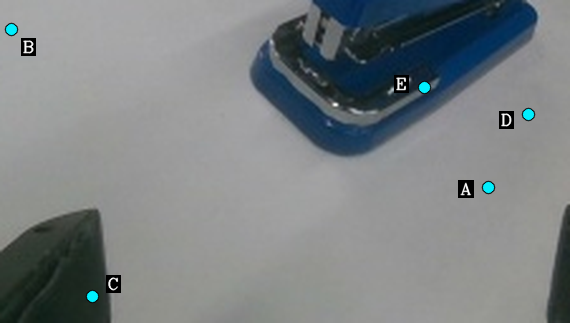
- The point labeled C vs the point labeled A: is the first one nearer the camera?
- Yes.
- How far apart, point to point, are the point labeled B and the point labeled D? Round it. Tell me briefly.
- Around 20 cm, point to point.
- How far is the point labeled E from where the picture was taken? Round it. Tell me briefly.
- That's 20 cm.
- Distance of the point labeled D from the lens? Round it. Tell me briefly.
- Roughly 23 cm.
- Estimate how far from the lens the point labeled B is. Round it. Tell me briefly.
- I'd estimate 20 cm.
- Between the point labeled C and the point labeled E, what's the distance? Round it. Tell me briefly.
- 15 cm or so.
